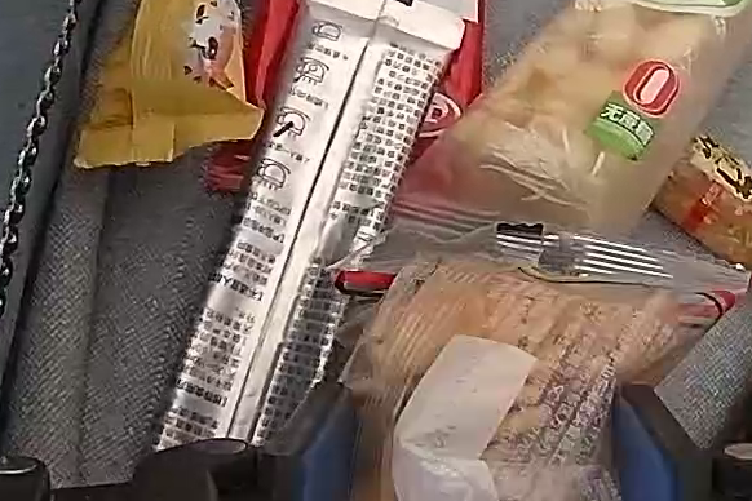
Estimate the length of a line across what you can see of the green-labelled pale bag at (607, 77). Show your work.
True span ≈ 4.6 cm
Endpoints: (547, 22), (687, 150)
Span in the image = √((687 - 547)² + (150 - 22)²) = 190 px
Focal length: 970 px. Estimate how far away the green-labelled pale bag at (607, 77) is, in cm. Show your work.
Distance from the camera = focal length × true span / span in the image = 970 × 4.6 / 190 = 23.5 cm
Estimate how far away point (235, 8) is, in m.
0.20
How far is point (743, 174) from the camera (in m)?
0.24
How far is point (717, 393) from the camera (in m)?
0.23
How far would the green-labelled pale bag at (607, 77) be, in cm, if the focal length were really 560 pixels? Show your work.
Distance from the camera = focal length × true span / span in the image = 560 × 4.6 / 190 = 13.6 cm
